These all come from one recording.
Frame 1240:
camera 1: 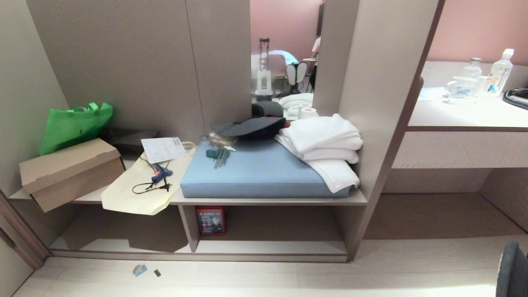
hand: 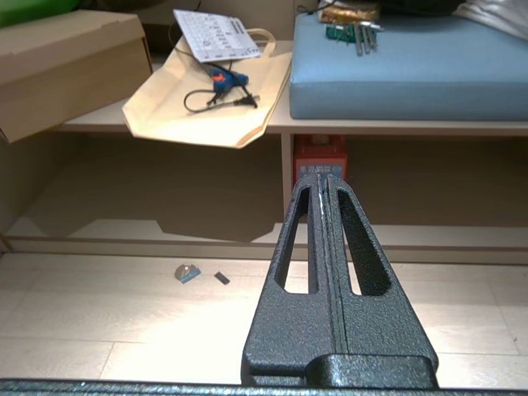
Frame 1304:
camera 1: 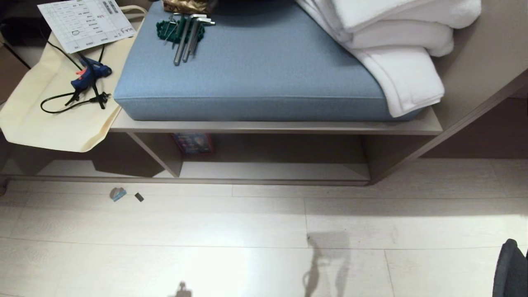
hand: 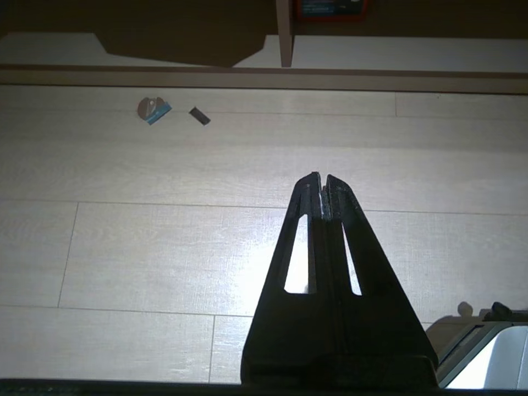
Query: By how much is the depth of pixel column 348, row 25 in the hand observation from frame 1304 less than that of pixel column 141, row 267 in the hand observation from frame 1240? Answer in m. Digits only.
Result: 0.320
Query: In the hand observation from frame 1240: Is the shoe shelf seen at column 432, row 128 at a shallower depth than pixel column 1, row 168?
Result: Yes.
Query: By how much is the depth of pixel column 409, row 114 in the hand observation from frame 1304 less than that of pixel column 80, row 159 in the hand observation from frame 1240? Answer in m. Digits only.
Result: 0.560
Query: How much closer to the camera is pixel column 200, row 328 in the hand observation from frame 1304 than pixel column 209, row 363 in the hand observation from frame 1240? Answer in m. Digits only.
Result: 0.162
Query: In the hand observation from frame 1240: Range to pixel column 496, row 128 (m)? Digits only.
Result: 0.644
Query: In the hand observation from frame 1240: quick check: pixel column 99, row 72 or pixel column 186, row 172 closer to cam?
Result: pixel column 99, row 72
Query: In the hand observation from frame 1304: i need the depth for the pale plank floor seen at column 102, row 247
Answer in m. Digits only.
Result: 0.662
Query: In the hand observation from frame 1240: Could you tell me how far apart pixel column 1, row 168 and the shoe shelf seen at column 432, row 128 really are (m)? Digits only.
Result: 1.069
